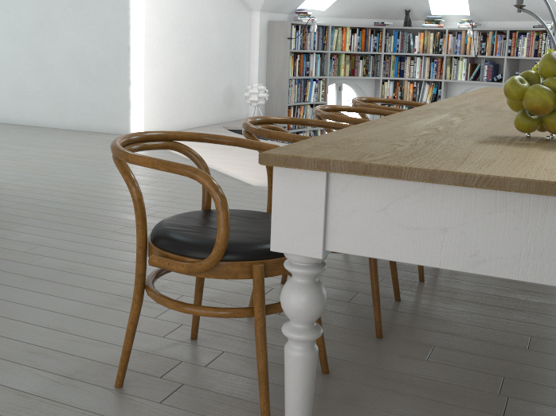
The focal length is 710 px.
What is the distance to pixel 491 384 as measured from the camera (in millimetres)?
2224

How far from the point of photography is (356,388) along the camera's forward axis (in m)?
2.16

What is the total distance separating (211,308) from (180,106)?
21.6 feet

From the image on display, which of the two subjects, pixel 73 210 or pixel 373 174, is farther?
pixel 73 210

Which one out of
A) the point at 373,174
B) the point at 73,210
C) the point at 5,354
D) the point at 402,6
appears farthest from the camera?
the point at 402,6

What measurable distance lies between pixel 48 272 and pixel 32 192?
1725 mm

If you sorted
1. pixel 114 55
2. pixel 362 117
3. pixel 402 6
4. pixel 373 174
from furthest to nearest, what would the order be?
pixel 402 6
pixel 114 55
pixel 362 117
pixel 373 174

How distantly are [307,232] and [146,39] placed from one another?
6.44 metres

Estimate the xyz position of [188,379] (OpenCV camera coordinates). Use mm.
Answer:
(-274, 521, 2167)

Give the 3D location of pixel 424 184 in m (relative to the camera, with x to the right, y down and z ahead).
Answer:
(0.27, -0.04, 1.30)

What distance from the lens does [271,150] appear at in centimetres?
142

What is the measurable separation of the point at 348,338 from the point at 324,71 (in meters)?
8.48

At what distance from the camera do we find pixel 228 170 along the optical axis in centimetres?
573

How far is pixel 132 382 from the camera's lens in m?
2.13

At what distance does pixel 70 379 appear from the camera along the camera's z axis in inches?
83.8

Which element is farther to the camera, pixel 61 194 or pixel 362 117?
pixel 61 194

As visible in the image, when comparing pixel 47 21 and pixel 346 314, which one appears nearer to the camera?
pixel 346 314

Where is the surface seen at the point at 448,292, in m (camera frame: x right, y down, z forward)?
(0.72, 0.36, 3.04)

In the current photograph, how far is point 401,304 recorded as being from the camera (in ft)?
9.45

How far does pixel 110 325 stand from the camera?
254cm

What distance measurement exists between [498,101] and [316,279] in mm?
1947

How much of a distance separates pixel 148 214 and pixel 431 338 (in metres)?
2.14

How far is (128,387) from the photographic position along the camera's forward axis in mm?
2096
